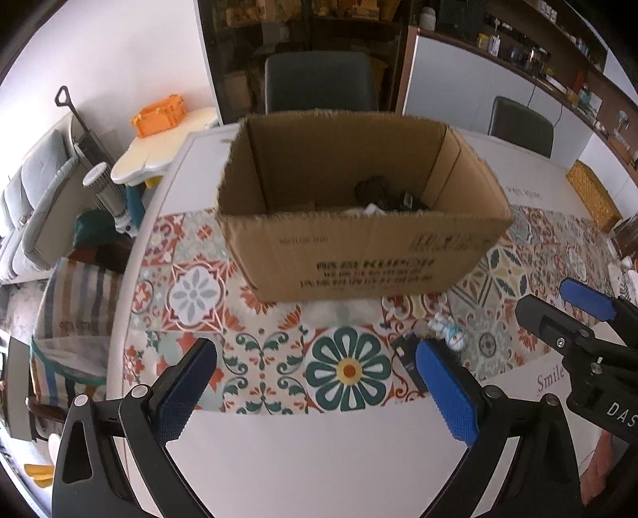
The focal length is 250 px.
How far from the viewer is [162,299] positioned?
281 mm

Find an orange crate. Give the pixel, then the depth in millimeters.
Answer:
(160, 115), 924 millimeters

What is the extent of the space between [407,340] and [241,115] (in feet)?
4.137

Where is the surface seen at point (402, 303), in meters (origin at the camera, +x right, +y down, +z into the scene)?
(0.103, 0.039, 0.278)

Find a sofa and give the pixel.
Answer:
(24, 207)

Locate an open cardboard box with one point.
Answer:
(359,254)

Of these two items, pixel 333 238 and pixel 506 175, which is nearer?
pixel 333 238

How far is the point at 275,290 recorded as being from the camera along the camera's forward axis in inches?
9.48

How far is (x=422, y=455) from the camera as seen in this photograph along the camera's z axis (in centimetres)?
19.0

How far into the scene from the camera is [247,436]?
206 mm

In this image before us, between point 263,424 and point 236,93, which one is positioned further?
point 236,93

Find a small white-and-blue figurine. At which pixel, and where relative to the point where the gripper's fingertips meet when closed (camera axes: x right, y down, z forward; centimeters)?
(450,335), offset (14.5, 3.5, 10.0)

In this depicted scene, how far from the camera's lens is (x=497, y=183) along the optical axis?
0.552 ft

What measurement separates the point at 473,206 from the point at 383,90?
1.110m

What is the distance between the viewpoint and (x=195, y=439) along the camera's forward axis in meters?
0.199

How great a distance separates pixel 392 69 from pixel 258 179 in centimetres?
108.2

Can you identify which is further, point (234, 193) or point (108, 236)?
point (108, 236)

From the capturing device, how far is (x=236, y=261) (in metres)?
0.190

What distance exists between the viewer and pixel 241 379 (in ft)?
0.776

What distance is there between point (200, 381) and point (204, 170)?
436 millimetres

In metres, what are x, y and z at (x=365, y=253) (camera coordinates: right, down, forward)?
(0.037, -0.013, 0.185)
